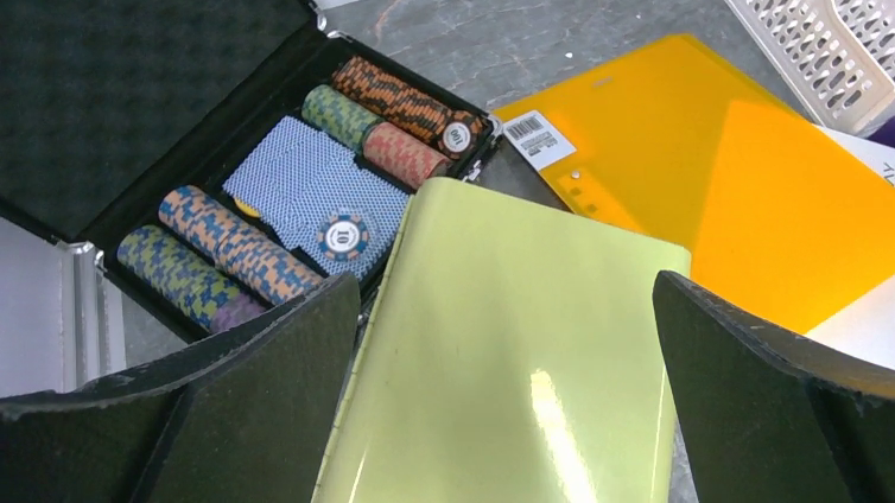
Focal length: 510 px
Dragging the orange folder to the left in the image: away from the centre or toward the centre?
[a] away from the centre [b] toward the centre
b
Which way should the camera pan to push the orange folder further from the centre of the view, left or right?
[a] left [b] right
a
